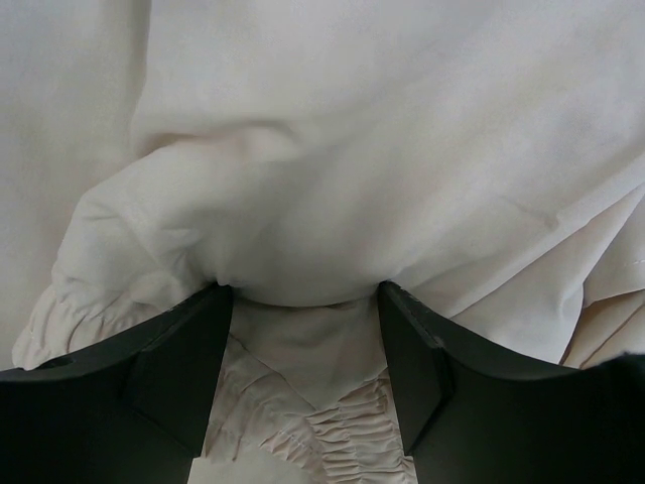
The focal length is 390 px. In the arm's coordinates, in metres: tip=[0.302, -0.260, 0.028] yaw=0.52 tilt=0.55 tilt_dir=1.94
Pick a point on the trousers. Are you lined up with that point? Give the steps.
Trousers: pixel (354, 152)
Going straight down, the gripper lands at: (304, 289)
Offset right in the image ≈ 0.017 m
Offset up in the image ≈ 0.051 m
Image right, in the arm's axes = (cos(yaw), sin(yaw)) = (cos(0.52), sin(0.52)) = (0.868, 0.497)
Image up, in the arm's axes = (-sin(yaw), cos(yaw)) = (-0.497, 0.868)
Move = offset right · image right + offset up · image up = 0.017 · (0.868, 0.497) + 0.051 · (-0.497, 0.868) = (-0.011, 0.053) m
Goal = tip + move = (0.302, -0.260) + (-0.011, 0.053) = (0.291, -0.207) m
Distance to move = √((-0.011)² + 0.053²) = 0.054 m
Lined up (within 0.02 m)? 0.054 ≥ 0.02, so no
